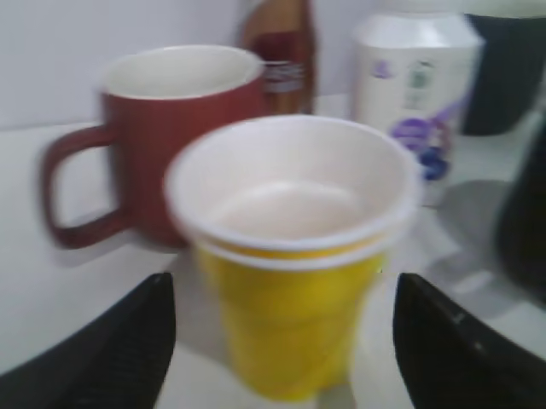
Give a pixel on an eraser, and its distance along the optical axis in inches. I don't see the eraser anywhere in the frame.
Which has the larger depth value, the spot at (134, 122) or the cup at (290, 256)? It's the spot at (134, 122).
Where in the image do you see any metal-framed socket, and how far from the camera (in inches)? I don't see the metal-framed socket anywhere in the frame.
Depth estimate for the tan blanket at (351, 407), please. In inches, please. There isn't a tan blanket in this view.
